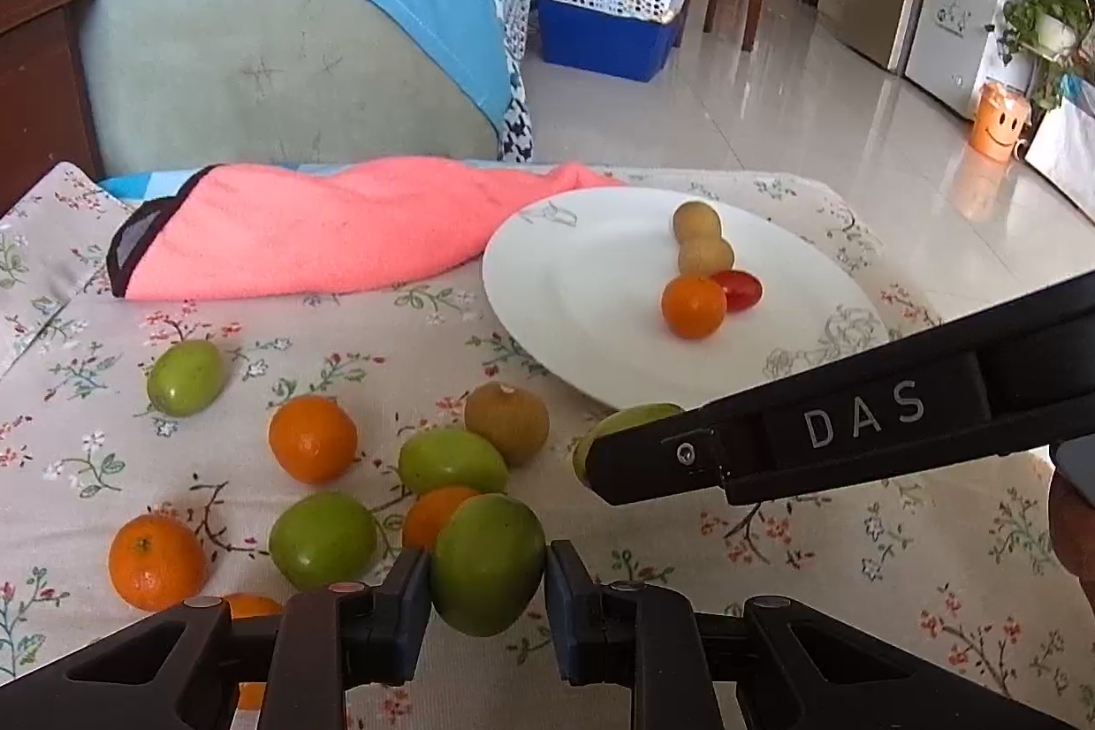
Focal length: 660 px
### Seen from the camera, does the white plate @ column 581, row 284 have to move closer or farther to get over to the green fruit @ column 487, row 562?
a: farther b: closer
b

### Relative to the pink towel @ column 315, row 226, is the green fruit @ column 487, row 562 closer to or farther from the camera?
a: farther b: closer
b

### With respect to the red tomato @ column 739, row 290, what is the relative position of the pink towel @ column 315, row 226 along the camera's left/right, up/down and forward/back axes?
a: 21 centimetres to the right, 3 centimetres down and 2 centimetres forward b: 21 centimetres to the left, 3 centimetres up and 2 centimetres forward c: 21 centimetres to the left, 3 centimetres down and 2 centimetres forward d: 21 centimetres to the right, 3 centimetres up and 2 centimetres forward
b

